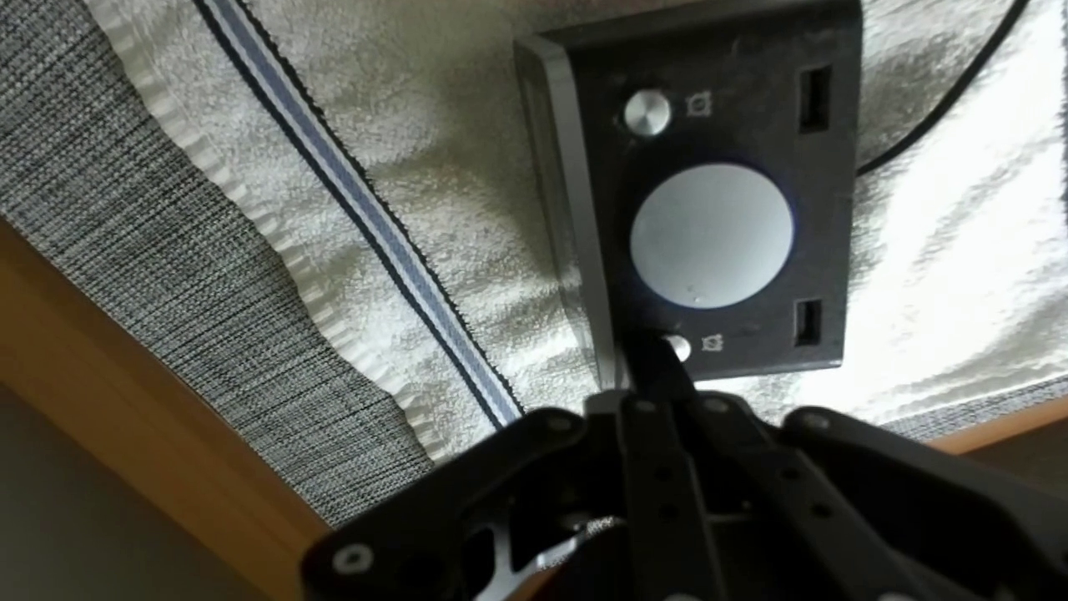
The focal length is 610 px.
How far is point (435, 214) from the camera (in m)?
0.23
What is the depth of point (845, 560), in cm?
7.6
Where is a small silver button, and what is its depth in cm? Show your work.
Location: (647, 113)
Opposite edges: (623, 113), (671, 113)
Span in the image = 671 - 623 = 48 px
Physical span ≈ 1.1 cm
Distance from the camera = focal length * physical span / span in the image = 610 * 1.1 / 48 = 14.0 cm
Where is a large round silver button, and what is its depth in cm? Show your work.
Location: (711, 236)
Opposite edges: (640, 276), (783, 195)
Span in the image = sqrt((783 - 640)^2 + (276 - 195)^2) = 164 px
Physical span ≈ 3.8 cm
Distance from the camera = focal length * physical span / span in the image = 610 * 3.8 / 164 = 14.1 cm
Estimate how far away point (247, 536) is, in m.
0.33
